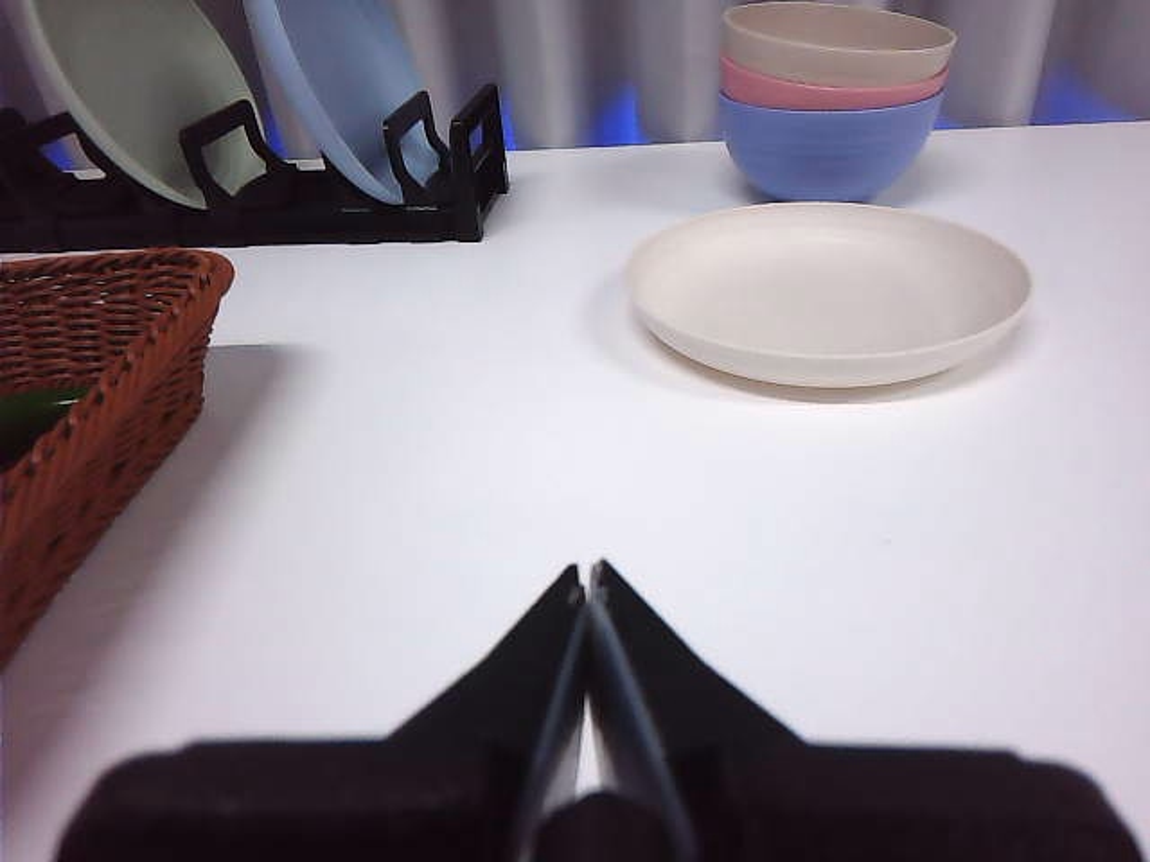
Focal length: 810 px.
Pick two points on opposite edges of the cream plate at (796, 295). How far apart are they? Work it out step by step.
Actual span ≈ 18.9 cm
Edges: (633, 295), (1028, 295)
Span in the image = 1028 - 633 = 395 px
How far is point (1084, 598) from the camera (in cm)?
26.5
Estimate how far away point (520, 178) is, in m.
0.687
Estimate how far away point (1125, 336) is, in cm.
40.5
